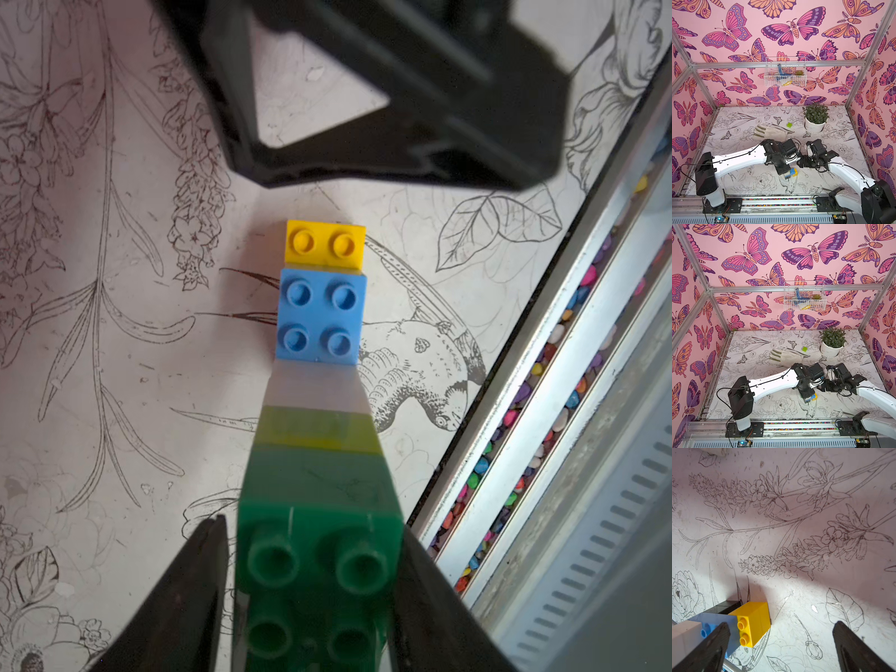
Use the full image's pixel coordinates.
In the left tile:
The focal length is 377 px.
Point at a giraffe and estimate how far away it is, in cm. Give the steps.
Pixel: (321, 317)
Edges: (279, 289), (365, 297)
Size in the image = √((365 - 279)² + (297 - 289)²) = 86 px
True size ≈ 3.1 cm
Depth = focal length · true size / size in the image = 377 · 3.1 / 86 = 13.6 cm
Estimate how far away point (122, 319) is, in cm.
19.6
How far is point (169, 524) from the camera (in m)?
0.226
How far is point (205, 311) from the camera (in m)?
0.197
